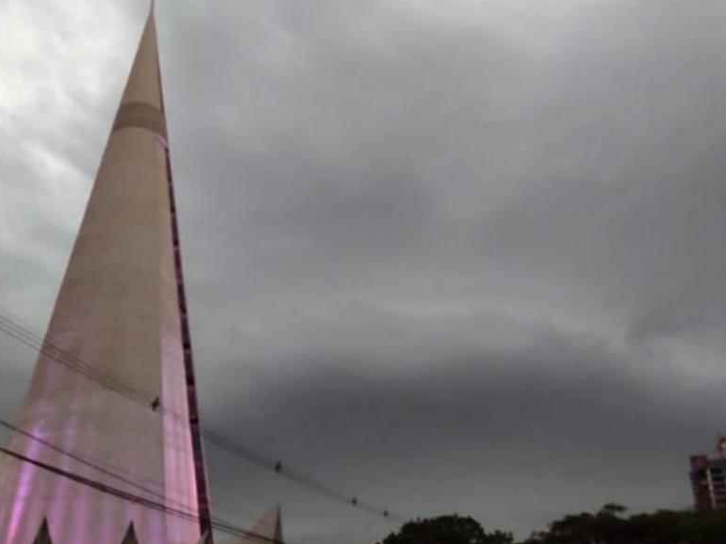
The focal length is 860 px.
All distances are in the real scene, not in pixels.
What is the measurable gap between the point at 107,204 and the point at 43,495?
872 inches

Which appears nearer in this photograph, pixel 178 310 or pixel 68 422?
pixel 68 422

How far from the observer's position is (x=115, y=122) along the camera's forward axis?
68784 millimetres

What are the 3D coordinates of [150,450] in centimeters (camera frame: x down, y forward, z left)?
(1137, 5291, 1355)

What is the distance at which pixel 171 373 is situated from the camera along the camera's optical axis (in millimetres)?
58581

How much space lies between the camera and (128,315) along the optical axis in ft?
187

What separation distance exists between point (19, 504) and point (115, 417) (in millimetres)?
8150

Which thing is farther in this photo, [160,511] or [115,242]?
[115,242]

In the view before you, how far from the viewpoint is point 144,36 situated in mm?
73907

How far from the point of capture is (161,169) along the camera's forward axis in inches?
2635

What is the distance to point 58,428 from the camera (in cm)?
5309

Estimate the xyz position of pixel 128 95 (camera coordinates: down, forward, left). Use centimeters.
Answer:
(-1463, 7024, 1954)

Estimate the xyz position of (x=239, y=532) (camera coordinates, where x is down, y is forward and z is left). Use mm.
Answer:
(14445, 46511, 6913)

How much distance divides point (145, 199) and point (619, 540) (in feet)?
137

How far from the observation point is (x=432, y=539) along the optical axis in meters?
74.6

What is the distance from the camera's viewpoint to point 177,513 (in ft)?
153

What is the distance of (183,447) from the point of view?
57880 millimetres

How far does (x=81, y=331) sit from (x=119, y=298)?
343 cm

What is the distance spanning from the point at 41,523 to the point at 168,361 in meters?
14.2

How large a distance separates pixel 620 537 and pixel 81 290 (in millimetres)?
38679
